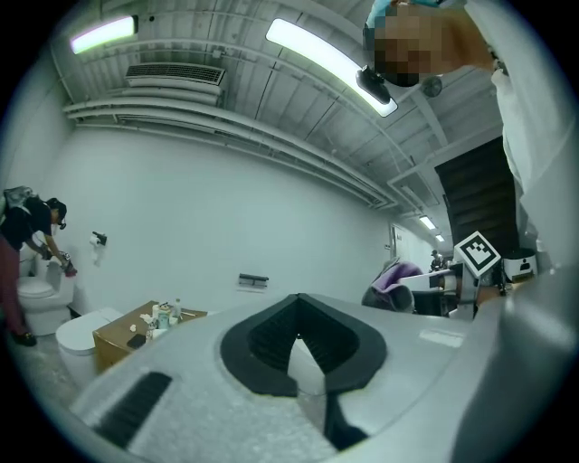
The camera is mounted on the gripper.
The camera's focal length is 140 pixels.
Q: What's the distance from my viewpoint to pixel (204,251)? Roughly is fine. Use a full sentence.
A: The distance between the camera and pixel (204,251) comes out to 1.2 metres.
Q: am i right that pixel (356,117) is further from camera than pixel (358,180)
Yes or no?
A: No
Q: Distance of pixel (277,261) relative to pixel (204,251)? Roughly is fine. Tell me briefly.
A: The straight-line distance between pixel (204,251) and pixel (277,261) is 0.8 metres.
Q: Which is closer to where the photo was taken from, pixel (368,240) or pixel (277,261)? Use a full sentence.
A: Of pixel (368,240) and pixel (277,261), nearest the camera position is pixel (277,261).
